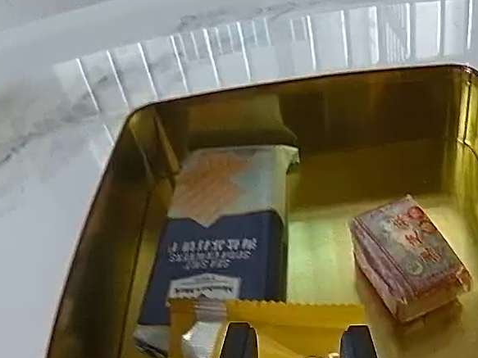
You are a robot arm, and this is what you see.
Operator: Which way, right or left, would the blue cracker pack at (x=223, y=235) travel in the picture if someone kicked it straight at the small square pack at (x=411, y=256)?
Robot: right
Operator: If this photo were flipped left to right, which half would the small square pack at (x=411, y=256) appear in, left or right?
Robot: left
